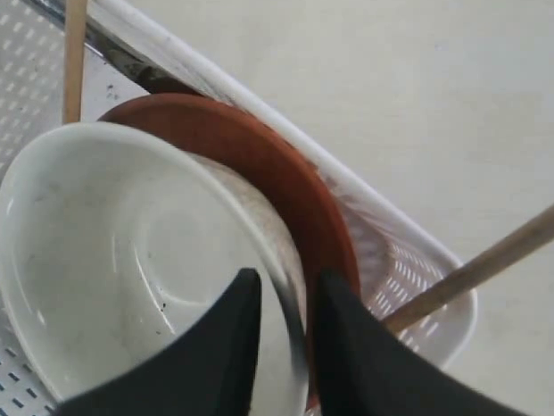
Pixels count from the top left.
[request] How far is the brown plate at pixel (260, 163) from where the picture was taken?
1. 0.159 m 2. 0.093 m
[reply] 1
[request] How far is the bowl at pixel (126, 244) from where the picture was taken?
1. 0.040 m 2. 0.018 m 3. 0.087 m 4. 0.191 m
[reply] 4
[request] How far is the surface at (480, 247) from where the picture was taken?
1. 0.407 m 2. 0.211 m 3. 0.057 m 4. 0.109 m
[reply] 2
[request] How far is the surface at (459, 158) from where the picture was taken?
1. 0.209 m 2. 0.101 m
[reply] 1
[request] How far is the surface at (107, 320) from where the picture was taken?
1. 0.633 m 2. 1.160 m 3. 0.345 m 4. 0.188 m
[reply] 4
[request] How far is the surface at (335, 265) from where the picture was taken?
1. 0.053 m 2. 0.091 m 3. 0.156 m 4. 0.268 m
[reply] 3
